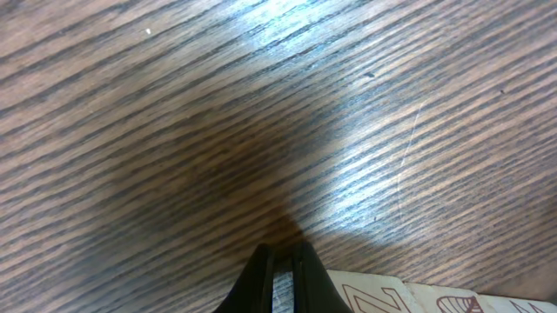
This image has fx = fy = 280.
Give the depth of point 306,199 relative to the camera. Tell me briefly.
Maybe 9.3 centimeters.
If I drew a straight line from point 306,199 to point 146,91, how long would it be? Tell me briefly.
Around 5.9 centimeters, point to point.
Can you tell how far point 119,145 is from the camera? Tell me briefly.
Point 119,145 sits about 8.6 centimeters away.
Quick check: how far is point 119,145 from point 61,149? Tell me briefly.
Estimated: 1.8 centimeters.
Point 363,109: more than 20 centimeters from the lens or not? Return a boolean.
False
